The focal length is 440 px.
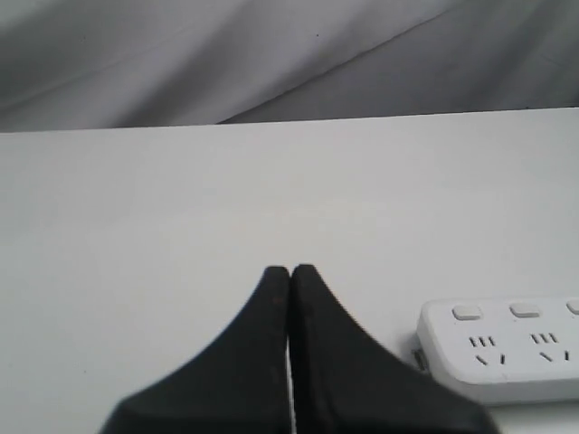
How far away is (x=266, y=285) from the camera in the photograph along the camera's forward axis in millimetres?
102

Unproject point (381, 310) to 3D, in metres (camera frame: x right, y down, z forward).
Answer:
(0.075, 0.092, 0.360)

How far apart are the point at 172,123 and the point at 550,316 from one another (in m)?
0.772

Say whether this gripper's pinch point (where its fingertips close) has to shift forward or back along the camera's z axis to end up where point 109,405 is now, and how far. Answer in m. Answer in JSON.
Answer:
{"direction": "forward", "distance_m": 0.177}

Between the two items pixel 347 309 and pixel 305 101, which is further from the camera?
pixel 305 101

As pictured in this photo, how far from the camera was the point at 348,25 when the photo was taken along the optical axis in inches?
34.60

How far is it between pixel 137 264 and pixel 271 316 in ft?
1.173

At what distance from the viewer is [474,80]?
0.993 meters

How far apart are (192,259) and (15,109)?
643 millimetres

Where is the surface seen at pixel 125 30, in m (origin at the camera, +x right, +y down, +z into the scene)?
(-0.292, -0.299, 0.806)

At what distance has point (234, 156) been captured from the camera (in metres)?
0.599

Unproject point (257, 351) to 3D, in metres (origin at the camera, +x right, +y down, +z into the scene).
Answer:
(-0.005, 0.026, 0.074)

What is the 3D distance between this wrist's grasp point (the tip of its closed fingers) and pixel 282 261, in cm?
29.5

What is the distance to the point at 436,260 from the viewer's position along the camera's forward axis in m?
0.410

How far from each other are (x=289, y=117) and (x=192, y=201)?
0.503 metres

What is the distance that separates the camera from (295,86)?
926mm

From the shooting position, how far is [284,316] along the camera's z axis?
0.292 feet

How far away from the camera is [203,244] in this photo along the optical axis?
1.439 feet

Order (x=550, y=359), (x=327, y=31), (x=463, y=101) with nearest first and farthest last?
1. (x=550, y=359)
2. (x=327, y=31)
3. (x=463, y=101)

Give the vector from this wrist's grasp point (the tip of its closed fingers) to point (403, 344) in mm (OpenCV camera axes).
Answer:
(83, 77, 211)

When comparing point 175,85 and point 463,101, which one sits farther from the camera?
point 463,101

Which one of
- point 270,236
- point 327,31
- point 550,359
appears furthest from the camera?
point 327,31

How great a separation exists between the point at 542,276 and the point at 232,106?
26.76 inches

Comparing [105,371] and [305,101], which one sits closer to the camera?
[105,371]

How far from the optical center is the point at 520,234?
17.40 inches

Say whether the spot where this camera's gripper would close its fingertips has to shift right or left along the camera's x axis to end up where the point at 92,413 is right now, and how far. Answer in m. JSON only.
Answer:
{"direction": "left", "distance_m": 0.128}

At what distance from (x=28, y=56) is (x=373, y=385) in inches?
36.15
